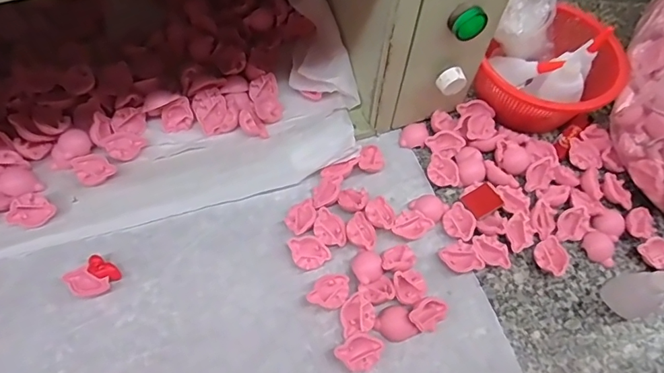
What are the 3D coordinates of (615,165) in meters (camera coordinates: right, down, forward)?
(0.283, -0.021, 0.464)

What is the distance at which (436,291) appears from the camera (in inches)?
16.09

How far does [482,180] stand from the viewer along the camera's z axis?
450 millimetres

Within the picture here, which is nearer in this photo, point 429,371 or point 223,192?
point 429,371

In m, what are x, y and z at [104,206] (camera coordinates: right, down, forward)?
(-0.204, 0.018, 0.416)

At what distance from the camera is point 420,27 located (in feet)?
1.216

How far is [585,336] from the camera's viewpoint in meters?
0.395

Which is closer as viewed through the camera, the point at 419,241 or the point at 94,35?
the point at 419,241

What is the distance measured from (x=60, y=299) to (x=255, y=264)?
0.162m

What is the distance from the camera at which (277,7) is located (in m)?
0.503

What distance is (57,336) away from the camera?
0.370 metres

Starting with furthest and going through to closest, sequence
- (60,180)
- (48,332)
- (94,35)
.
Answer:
(94,35) > (60,180) > (48,332)

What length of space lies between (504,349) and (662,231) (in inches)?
8.45

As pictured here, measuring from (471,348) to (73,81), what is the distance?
0.426 m

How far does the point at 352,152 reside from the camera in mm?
441

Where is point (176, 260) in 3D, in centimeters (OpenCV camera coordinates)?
(-13.6, 6.5, 40.8)

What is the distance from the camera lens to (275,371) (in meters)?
0.365

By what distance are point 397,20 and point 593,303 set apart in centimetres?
29.8

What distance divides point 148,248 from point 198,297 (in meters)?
0.065

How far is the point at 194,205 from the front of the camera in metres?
0.431

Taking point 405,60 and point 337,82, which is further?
point 337,82

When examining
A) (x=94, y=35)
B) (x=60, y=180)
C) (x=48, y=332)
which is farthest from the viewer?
(x=94, y=35)

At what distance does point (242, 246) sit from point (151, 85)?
17.6 cm
